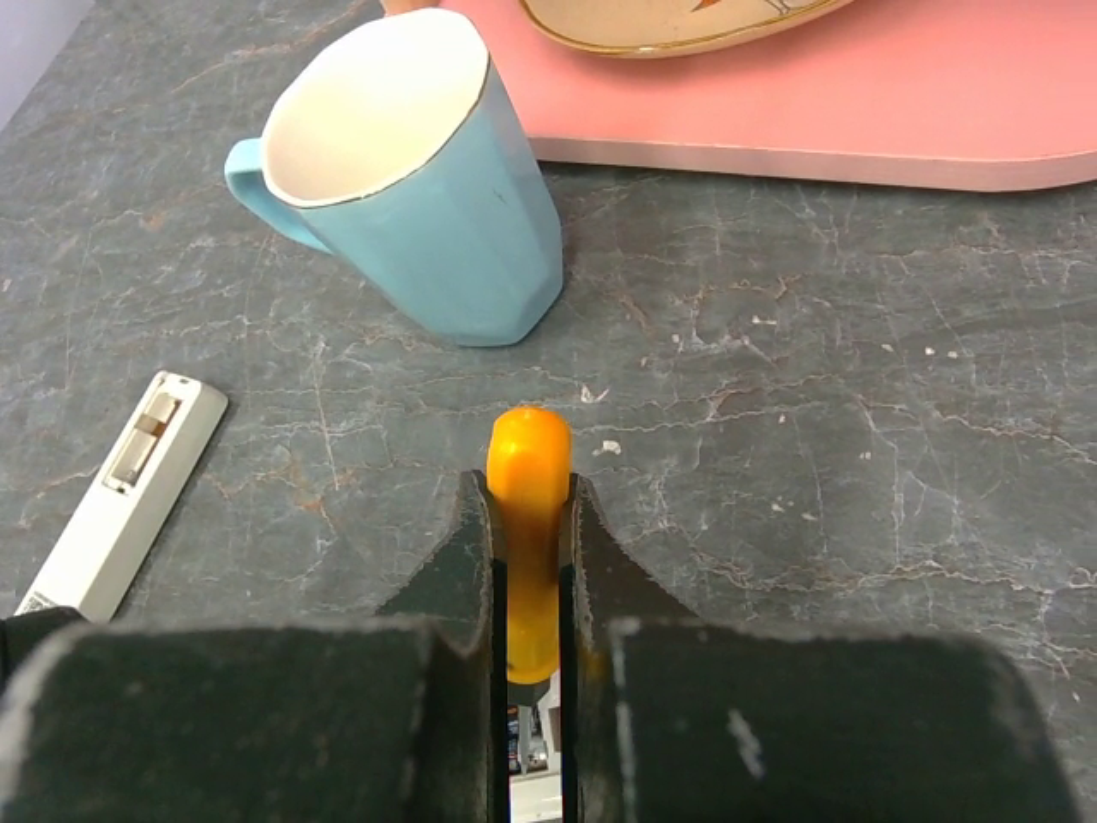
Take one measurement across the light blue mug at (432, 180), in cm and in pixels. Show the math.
True size ≈ 12.2 cm
Opposite edges: (307, 68), (558, 294)
Size in the image = √((558 - 307)² + (294 - 68)²) = 338 px
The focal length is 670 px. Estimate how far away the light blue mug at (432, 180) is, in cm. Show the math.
Distance from the camera = focal length × true size / size in the image = 670 × 12.2 / 338 = 24.2 cm
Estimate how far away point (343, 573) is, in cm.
27.3
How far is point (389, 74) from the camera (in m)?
0.231
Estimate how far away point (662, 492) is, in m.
0.243
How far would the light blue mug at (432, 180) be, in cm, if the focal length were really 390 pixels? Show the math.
Distance from the camera = focal length × true size / size in the image = 390 × 12.2 / 338 = 14.1 cm
